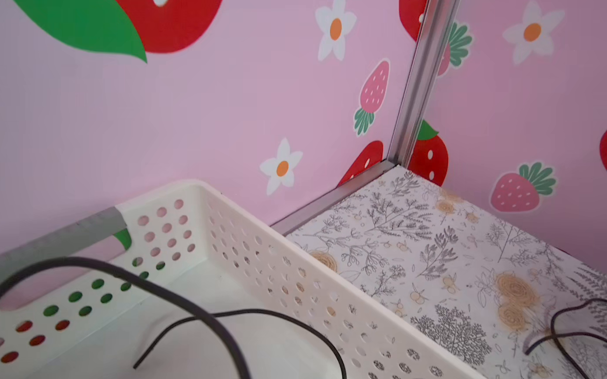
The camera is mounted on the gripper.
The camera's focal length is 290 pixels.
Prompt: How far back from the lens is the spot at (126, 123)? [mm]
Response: 222 millimeters

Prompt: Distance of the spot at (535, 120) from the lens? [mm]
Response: 389 millimeters

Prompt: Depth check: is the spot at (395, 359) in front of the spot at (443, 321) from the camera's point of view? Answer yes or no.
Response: Yes

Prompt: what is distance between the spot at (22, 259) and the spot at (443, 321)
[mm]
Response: 322 millimeters

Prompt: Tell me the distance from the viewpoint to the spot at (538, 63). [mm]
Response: 371 millimeters

